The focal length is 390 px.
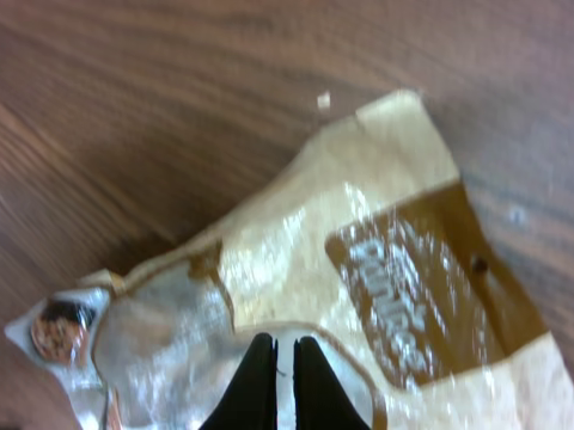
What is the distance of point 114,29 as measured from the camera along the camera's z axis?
21.4 cm

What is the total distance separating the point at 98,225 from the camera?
0.225 meters

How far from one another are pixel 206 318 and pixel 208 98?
0.108m

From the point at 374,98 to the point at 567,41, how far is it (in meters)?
0.076

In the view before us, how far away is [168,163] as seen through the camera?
0.680 feet

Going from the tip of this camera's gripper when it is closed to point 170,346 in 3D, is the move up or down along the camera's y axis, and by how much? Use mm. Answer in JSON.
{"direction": "down", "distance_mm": 24}

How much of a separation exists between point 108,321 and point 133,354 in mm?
19

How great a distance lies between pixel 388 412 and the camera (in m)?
0.157

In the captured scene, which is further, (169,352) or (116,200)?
(116,200)

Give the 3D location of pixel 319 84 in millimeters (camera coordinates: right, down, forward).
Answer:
(15, -61, 179)

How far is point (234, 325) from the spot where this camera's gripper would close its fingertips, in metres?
0.076

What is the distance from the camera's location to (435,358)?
0.504 ft

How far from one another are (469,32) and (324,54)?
62 millimetres

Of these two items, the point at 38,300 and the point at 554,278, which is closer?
the point at 554,278

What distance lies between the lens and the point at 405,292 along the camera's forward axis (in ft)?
0.510

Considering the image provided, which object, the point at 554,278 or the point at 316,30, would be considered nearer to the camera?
the point at 554,278

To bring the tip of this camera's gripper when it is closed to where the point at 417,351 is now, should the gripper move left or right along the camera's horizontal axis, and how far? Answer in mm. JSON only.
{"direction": "right", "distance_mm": 51}

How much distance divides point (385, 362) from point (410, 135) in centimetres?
9.6

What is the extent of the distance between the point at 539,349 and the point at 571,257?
3.9 centimetres

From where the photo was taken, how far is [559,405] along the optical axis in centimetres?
15.1

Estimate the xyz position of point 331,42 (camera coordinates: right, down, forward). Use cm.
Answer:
(2.1, -7.9, 17.6)

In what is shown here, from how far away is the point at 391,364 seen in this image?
0.157m

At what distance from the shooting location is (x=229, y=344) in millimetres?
166

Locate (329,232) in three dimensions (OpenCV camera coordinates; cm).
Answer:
(1.8, 0.7, 16.1)

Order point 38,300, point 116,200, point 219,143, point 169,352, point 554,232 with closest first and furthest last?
point 554,232 < point 169,352 < point 219,143 < point 116,200 < point 38,300

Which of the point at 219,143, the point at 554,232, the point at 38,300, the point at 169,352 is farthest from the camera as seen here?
the point at 38,300

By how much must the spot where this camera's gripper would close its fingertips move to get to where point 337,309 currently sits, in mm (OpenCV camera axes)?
(19, 5, 66)
